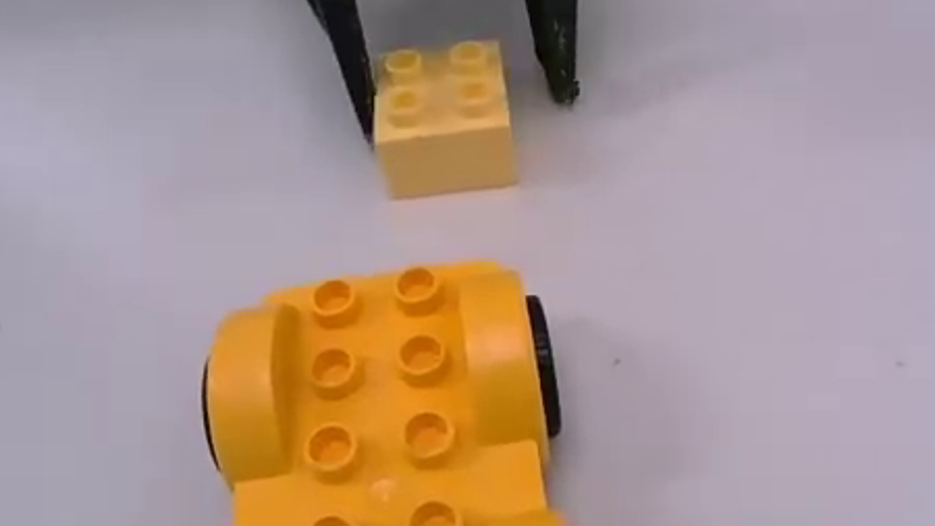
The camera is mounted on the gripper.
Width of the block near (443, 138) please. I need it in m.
Approx. 0.032 m
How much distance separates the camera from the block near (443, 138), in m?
Approx. 0.189 m
